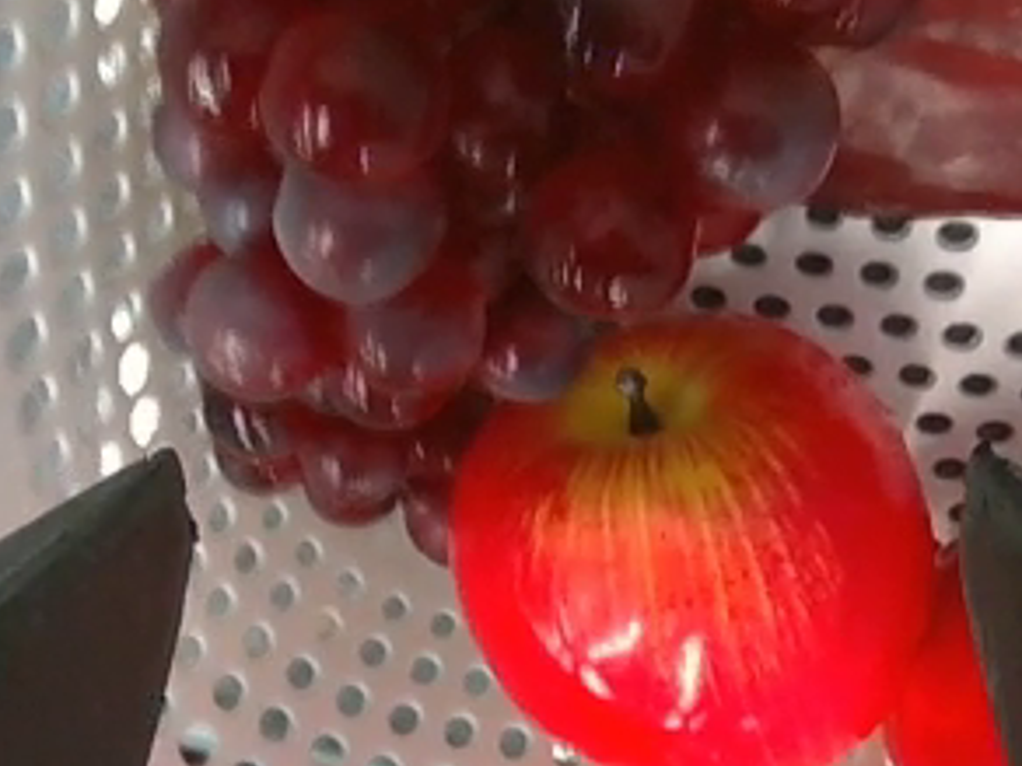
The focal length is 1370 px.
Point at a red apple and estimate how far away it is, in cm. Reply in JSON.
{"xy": [691, 543], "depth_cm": 20.2}
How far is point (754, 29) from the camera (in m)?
0.152
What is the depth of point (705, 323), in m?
0.229
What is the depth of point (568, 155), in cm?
15.6
